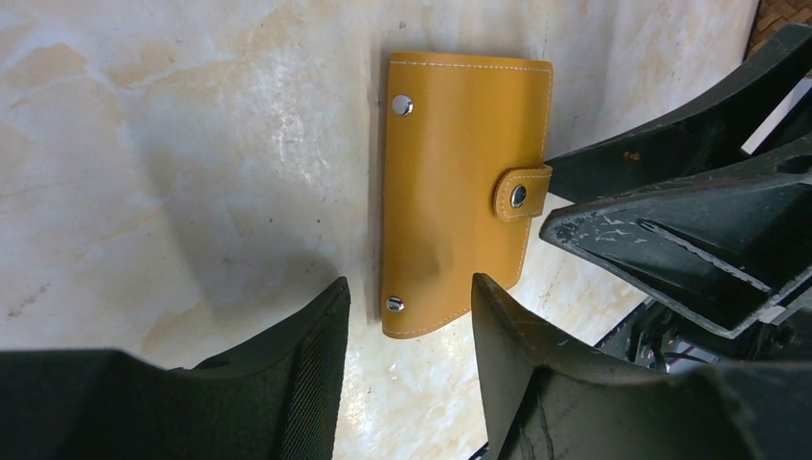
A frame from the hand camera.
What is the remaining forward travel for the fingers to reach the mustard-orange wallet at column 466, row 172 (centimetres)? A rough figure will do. 3 centimetres forward.
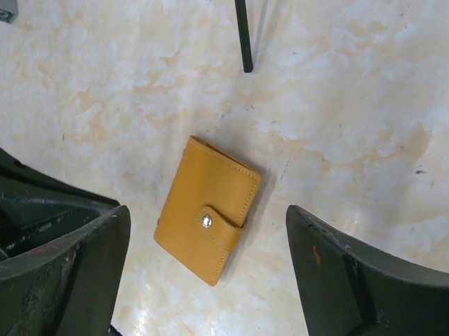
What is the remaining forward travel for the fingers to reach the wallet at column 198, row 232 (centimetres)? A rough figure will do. 4 centimetres forward.
